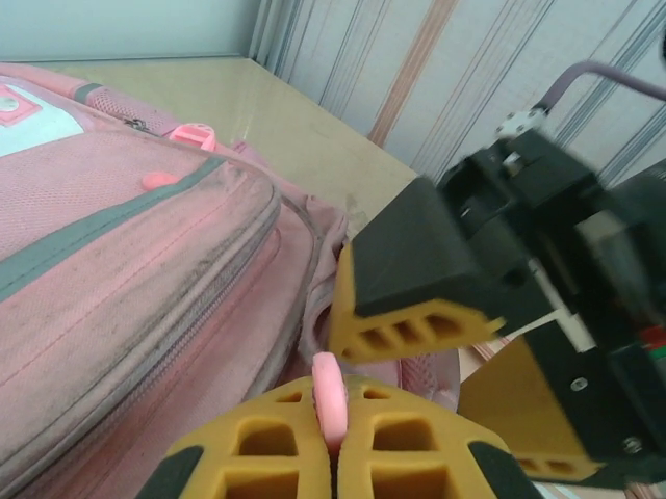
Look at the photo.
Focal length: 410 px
Operator: Find the real distance, not the image one, between pixel (36, 289) and pixel (446, 461). Reply in plain English.
Robot: The straight-line distance between pixel (36, 289) and pixel (446, 461) is 16.4 cm.
Operator: Estimate, in the real 3D scene, the distance from pixel (632, 26) to pixel (512, 291). Reply in plain English.
Robot: The distance separating pixel (632, 26) and pixel (512, 291) is roughly 51.9 cm.
Operator: what depth is pixel (343, 40) at
Reply in plain English.
Robot: Pixel (343, 40) sits 63.2 cm from the camera.
Operator: Work out how far pixel (36, 289) is from the camera's viewpoint. Reply in plain English.
Robot: The distance from the camera to pixel (36, 289) is 15.7 cm.
Operator: Is it more than 20 cm from the camera to pixel (512, 291)? (Y/N)
Robot: N
Operator: Looking at this photo, what's the depth of pixel (573, 152)? Reply in plain English.
Robot: The depth of pixel (573, 152) is 52.1 cm.
Operator: Give me the depth of pixel (527, 308). Reply in plain English.
Robot: From the viewpoint of this photo, pixel (527, 308) is 10.2 cm away.
Operator: From the camera's point of view, which is nearer: pixel (632, 26) or pixel (446, 461)? Reply in plain English.
Robot: In the comparison between pixel (632, 26) and pixel (446, 461), the closer to the camera is pixel (446, 461).
